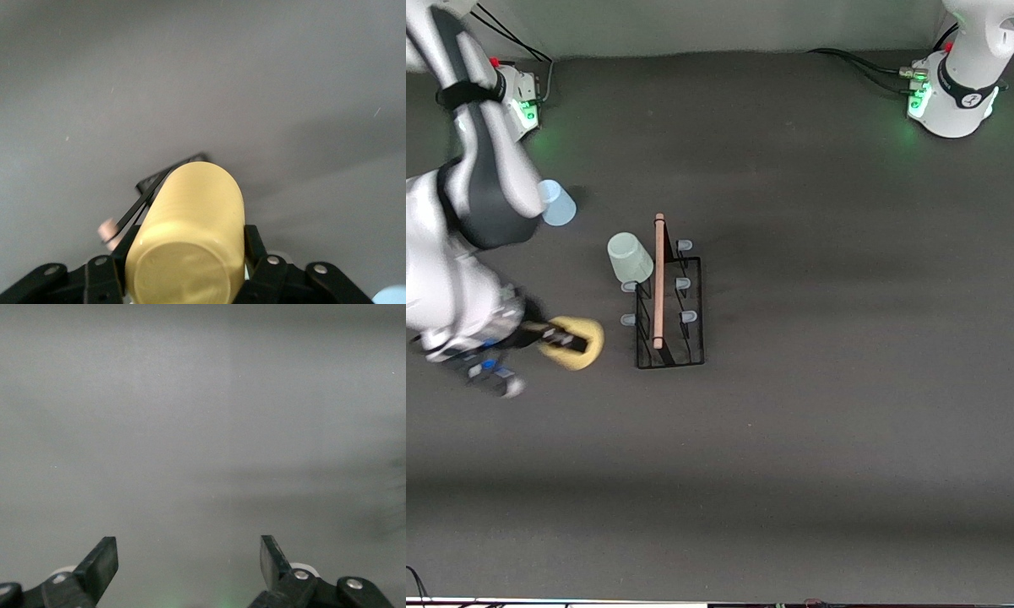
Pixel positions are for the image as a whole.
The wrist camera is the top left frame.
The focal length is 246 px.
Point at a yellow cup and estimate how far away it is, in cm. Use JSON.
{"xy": [190, 234], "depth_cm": 11.0}
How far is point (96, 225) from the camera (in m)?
0.465
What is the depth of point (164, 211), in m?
0.128
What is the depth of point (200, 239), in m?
0.109
